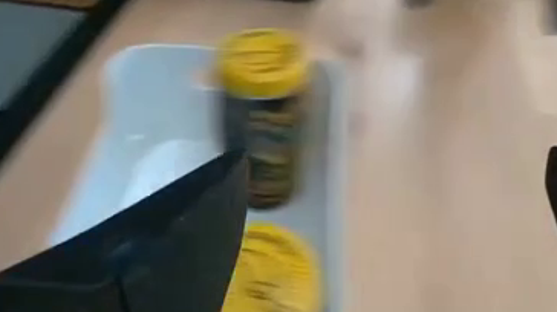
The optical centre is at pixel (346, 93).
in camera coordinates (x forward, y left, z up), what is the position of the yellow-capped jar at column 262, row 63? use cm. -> (25.5, 4.1, 1.4)
